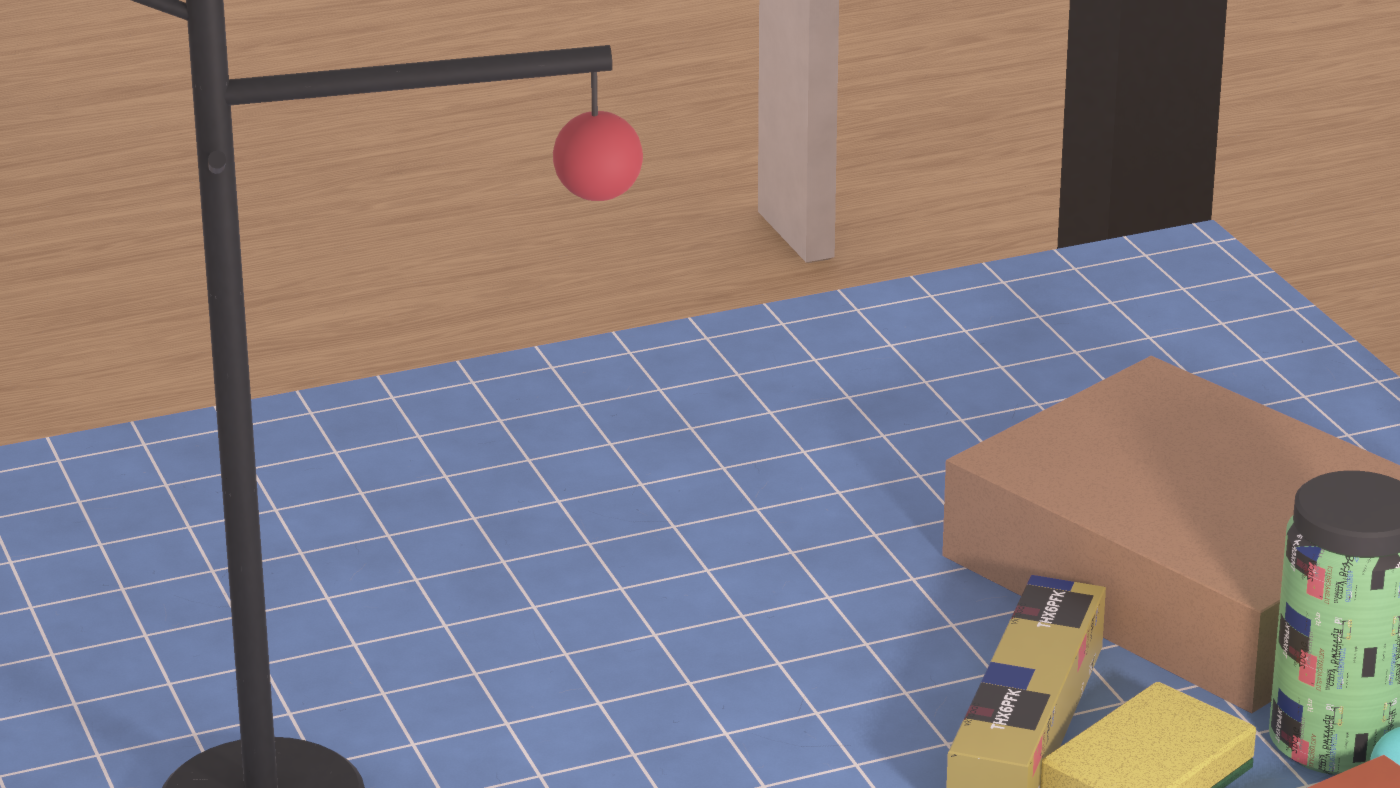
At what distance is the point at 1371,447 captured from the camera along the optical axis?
223.3 centimetres

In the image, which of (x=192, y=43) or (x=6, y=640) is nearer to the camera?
(x=192, y=43)

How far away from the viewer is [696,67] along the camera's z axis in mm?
4715

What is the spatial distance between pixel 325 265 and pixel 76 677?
87.97 inches

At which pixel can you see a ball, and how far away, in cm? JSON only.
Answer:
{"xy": [597, 156], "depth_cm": 172.7}

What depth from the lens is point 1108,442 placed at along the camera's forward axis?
2107 millimetres

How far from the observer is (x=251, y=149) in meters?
4.500

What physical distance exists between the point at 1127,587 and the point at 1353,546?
7.35 inches

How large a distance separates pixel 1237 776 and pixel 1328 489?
0.160 metres

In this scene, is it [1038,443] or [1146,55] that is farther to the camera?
[1146,55]

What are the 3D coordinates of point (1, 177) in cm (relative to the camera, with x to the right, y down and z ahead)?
(-84.1, -26.1, 443.2)

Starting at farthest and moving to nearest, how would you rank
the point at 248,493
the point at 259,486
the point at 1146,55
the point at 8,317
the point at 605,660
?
the point at 8,317, the point at 1146,55, the point at 259,486, the point at 605,660, the point at 248,493

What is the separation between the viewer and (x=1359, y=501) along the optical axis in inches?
74.13

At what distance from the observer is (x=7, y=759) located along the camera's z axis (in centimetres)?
194.4

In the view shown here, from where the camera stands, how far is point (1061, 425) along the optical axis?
212.4 cm

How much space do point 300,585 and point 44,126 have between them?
8.434 feet

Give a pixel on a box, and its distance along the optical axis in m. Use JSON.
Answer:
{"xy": [1030, 686], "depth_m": 1.930}

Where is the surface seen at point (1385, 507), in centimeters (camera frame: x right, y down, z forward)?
(35.0, 5.8, 187.7)

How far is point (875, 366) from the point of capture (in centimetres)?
232.4
